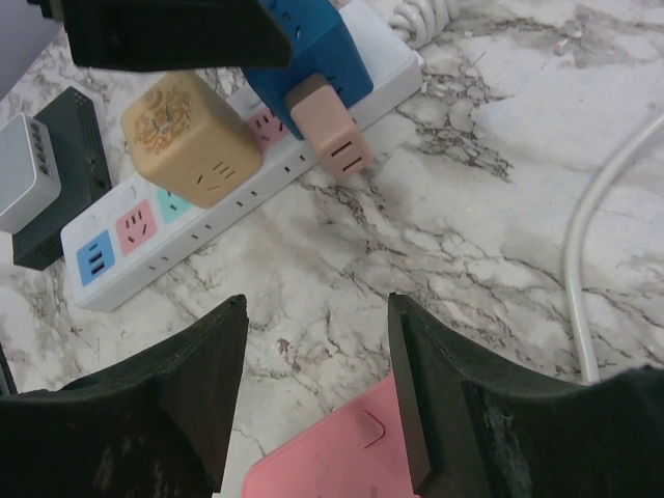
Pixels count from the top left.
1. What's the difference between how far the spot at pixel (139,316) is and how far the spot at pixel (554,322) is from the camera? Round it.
11 centimeters
